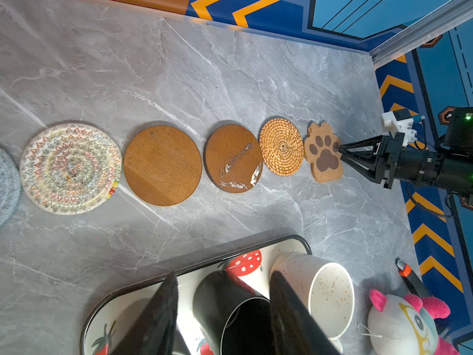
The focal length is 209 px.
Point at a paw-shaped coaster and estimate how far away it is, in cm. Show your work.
Location: (322, 151)
Opposite edges: (320, 124), (325, 182)
Size in pixels = √((325 − 320)² + (182 − 124)²) = 58 px
Physical size ≈ 11.9 cm
Distance = focal length × physical size / size in pixels = 209 × 11.9 / 58 = 42.9 cm
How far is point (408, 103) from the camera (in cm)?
59.0
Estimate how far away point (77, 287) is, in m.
0.248
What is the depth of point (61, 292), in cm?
24.1
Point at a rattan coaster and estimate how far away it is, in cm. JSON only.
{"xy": [280, 147], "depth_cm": 40.2}
